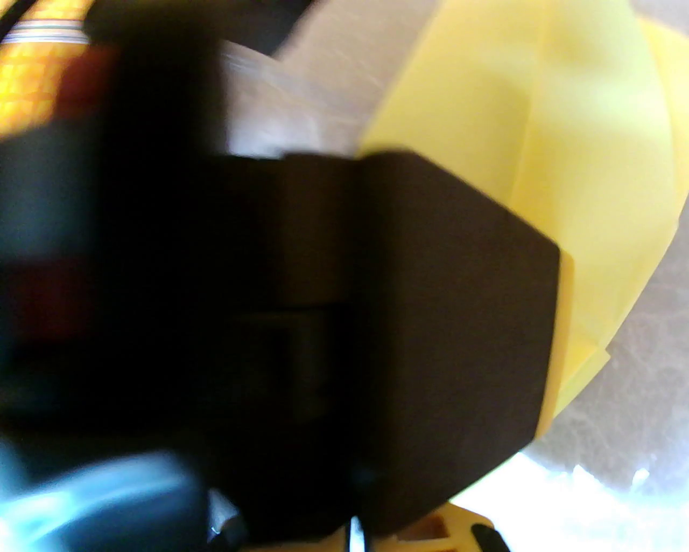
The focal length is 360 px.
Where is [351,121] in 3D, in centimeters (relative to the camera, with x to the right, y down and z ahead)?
(0.1, -6.4, 12.2)

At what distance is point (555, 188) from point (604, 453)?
0.08m

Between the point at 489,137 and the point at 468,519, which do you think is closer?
the point at 468,519

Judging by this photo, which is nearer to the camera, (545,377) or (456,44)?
(545,377)

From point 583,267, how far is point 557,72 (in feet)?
0.19

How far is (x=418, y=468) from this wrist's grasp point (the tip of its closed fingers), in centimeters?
4.8

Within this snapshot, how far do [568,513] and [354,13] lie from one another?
20.4 cm

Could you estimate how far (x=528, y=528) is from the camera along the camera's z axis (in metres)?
0.09

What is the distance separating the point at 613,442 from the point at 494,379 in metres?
0.07

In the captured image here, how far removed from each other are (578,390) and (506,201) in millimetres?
58

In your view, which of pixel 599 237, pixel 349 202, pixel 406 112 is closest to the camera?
pixel 349 202

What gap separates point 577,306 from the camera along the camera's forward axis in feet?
0.27

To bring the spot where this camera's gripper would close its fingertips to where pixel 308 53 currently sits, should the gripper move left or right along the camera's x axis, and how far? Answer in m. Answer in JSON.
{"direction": "left", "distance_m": 0.020}

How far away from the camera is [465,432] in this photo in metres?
0.05

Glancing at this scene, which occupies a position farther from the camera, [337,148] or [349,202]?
[337,148]

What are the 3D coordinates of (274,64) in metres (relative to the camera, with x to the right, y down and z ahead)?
(-0.036, -0.112, 0.145)

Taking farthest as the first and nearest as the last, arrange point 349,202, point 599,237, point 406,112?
point 406,112 > point 599,237 > point 349,202

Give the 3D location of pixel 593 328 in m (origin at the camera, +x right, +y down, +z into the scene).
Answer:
(0.067, 0.009, 0.081)

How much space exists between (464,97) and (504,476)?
0.12m

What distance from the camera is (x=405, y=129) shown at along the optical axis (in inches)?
4.30

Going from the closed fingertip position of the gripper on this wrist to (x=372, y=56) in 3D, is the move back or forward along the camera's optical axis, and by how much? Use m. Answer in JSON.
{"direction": "forward", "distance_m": 0.023}

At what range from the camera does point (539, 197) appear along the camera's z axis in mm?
87

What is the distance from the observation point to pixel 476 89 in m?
0.09

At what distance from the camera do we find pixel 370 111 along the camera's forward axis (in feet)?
0.38

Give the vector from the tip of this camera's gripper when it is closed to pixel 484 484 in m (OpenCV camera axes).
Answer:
(0.044, 0.015, 0.013)

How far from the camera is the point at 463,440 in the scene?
5.1 centimetres

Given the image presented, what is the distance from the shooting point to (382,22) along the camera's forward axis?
107mm
